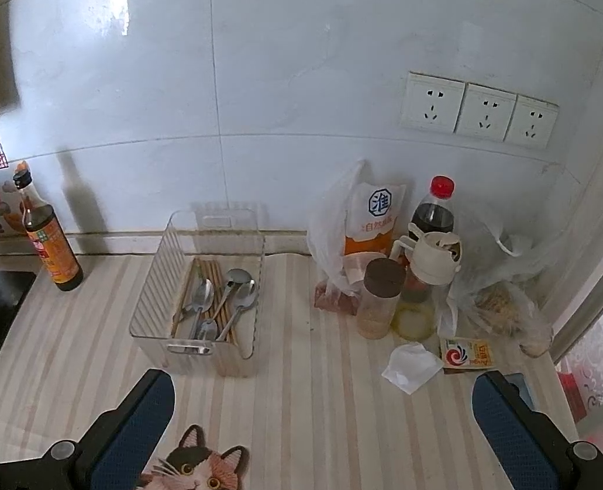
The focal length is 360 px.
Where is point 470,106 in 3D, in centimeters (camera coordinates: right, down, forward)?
(23.7, -20.2, 44.7)

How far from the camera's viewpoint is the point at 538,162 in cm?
49.5

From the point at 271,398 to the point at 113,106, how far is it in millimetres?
476

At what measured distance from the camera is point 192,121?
1.585 ft

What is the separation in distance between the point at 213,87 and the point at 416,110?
27.9 centimetres

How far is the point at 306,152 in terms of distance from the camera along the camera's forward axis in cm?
51.6

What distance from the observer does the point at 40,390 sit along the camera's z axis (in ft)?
1.364

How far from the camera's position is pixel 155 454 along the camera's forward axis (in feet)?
1.222

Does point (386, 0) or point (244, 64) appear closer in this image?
point (386, 0)

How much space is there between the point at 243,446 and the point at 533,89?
0.633 metres

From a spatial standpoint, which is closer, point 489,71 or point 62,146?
point 489,71

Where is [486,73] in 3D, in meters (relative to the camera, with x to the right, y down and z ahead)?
(0.250, -0.243, 0.411)

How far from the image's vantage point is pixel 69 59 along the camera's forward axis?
15.64 inches

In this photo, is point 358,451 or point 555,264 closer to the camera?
point 358,451

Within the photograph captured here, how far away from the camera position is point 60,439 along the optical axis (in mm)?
365

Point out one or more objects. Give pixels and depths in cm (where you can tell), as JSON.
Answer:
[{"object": "brown-lidded clear jar", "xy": [379, 299]}, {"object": "orange label", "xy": [48, 235], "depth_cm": 49.4}, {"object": "crumpled white tissue", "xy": [410, 366], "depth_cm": 46.2}, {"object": "red-capped dark bottle", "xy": [433, 211], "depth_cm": 46.6}, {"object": "clear plastic rectangular bin", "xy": [203, 293]}, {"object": "white plastic bag", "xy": [329, 226], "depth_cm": 50.6}]

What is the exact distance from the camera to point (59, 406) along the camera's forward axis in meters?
0.402

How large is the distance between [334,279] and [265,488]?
30.4 cm
